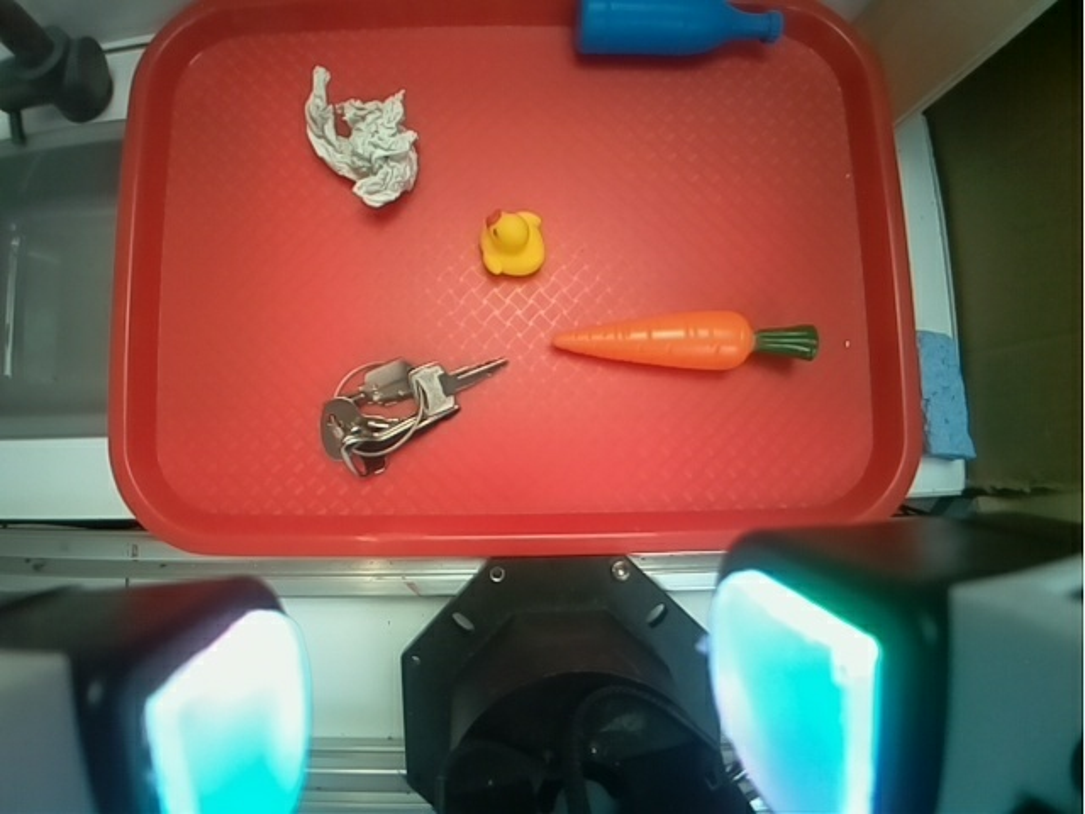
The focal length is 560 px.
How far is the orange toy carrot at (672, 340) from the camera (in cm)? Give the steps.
True size ≈ 12.8 cm
Edges: (553, 340), (819, 340)
Apparent size = 819 - 553 = 266 px
Depth = focal length · true size / apparent size = 560 · 12.8 / 266 = 26.9 cm
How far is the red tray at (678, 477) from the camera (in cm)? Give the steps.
True size ≈ 40.4 cm
Edges: (116, 278), (907, 278)
Apparent size = 907 - 116 = 791 px
Depth = focal length · true size / apparent size = 560 · 40.4 / 791 = 28.6 cm
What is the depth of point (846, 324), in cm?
29.1
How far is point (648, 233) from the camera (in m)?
0.290
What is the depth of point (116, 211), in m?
0.285
